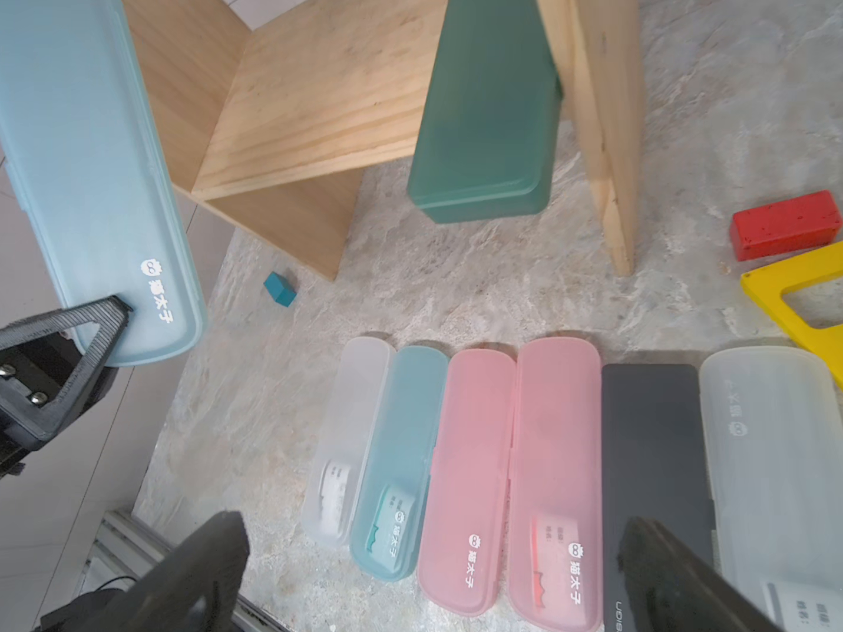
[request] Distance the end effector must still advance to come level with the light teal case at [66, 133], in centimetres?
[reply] 18.4 centimetres
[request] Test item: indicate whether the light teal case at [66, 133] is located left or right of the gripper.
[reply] left
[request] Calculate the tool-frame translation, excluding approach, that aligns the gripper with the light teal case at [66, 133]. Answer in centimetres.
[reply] left by 21.4 centimetres, up by 6.9 centimetres
